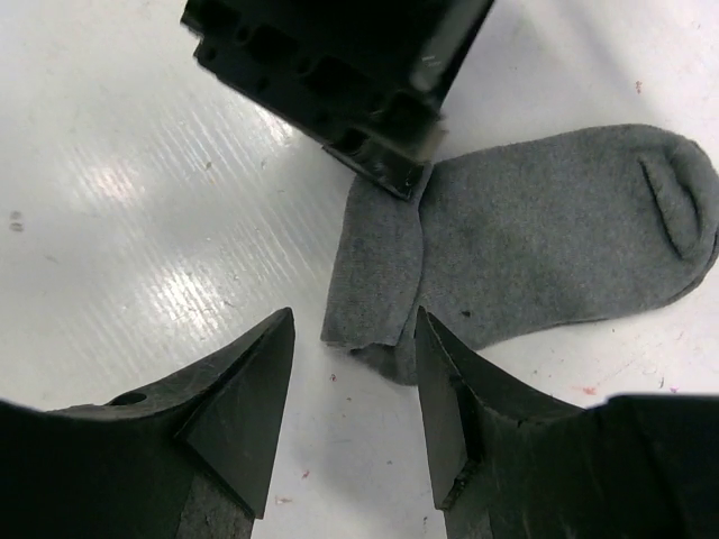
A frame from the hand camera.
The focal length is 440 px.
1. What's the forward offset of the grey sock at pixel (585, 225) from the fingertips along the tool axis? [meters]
Approx. 0.064 m.
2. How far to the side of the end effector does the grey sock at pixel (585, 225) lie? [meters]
0.105 m to the right, roughly.
